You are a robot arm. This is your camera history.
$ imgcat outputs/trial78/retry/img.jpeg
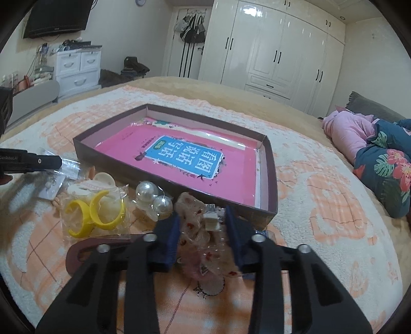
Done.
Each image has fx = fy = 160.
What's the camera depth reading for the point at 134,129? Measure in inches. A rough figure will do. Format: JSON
{"estimate_in": 12}
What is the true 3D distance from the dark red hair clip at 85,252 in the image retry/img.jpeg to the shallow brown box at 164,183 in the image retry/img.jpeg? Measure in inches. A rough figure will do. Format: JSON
{"estimate_in": 4}
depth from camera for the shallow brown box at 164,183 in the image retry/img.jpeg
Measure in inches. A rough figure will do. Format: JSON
{"estimate_in": 6}
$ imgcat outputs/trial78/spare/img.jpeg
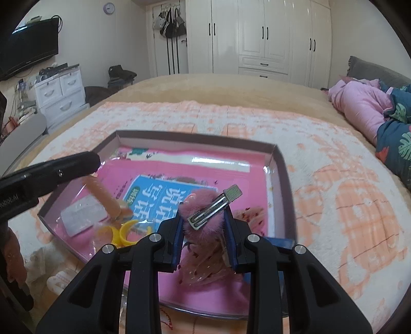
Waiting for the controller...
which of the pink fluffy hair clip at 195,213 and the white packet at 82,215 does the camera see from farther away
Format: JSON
{"estimate": "white packet"}
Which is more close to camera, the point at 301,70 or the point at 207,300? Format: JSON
{"estimate": "point at 207,300"}
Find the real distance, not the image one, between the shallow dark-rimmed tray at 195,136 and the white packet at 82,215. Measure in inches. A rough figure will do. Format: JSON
{"estimate_in": 8}
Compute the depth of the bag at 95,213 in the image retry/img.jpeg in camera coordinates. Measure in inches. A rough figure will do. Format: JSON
{"estimate_in": 4}
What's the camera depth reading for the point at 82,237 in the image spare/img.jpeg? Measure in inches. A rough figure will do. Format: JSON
{"estimate_in": 6}
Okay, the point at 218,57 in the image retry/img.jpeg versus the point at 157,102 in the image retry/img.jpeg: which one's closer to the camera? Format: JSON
{"estimate": "point at 157,102 in the image retry/img.jpeg"}
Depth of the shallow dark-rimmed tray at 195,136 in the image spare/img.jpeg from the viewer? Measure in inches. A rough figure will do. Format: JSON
{"estimate_in": 10}
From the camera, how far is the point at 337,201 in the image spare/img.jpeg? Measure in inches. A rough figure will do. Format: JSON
{"estimate_in": 7}
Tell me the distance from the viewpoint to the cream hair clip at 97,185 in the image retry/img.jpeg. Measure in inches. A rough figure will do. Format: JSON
{"estimate_in": 6}
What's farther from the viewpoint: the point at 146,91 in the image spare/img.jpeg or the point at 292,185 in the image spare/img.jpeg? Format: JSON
{"estimate": "point at 146,91 in the image spare/img.jpeg"}
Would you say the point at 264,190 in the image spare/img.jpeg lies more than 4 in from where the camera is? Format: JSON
{"estimate": true}
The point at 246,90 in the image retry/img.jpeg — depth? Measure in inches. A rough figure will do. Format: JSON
{"estimate_in": 91}
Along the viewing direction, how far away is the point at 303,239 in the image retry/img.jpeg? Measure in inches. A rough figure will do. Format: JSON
{"estimate_in": 6}
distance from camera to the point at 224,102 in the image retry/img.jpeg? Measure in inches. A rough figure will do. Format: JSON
{"estimate_in": 27}
